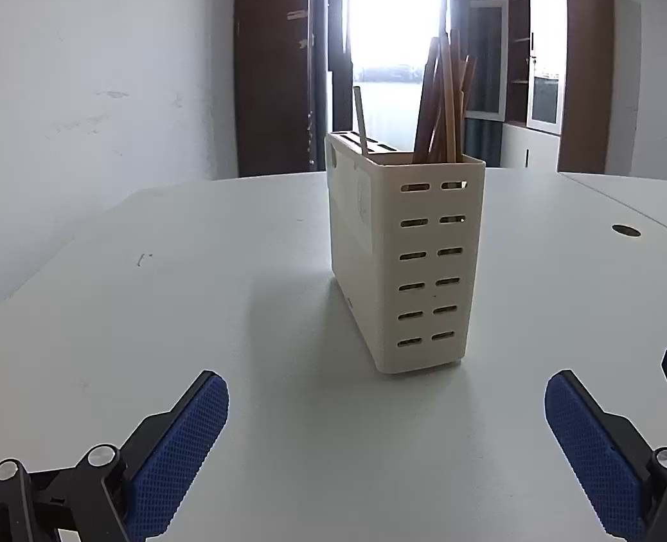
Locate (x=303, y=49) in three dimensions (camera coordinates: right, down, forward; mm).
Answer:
(-198, -1220, 1949)

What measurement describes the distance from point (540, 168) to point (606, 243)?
1.997 meters

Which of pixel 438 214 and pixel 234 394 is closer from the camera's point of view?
pixel 438 214

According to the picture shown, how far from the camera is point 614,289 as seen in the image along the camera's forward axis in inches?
15.14

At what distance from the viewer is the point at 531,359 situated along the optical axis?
11.72 inches

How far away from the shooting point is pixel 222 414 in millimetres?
111

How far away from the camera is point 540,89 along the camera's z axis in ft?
6.802

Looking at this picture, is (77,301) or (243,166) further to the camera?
(243,166)

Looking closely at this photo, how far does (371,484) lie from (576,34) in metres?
2.488

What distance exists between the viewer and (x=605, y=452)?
6.6cm

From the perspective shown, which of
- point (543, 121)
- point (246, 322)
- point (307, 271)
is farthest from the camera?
point (543, 121)

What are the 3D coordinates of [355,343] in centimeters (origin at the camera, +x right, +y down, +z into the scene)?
(1.9, 6.3, 34.2)

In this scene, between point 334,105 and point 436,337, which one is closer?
point 436,337

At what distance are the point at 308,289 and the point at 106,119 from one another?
780 mm

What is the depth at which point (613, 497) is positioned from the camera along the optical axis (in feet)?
0.195

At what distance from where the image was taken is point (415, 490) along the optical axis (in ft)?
0.661

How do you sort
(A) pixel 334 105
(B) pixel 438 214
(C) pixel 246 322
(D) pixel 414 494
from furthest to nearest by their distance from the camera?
(A) pixel 334 105 > (C) pixel 246 322 > (B) pixel 438 214 > (D) pixel 414 494

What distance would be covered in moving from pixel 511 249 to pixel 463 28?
285.1 centimetres

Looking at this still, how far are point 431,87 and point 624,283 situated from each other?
14.14 inches

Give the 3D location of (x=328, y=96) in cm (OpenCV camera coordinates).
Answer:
(-6.7, -139.3, 294.8)

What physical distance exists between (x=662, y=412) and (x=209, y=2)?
6.591 ft

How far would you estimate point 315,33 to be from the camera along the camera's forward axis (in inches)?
103.85

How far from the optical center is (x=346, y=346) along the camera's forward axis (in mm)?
338
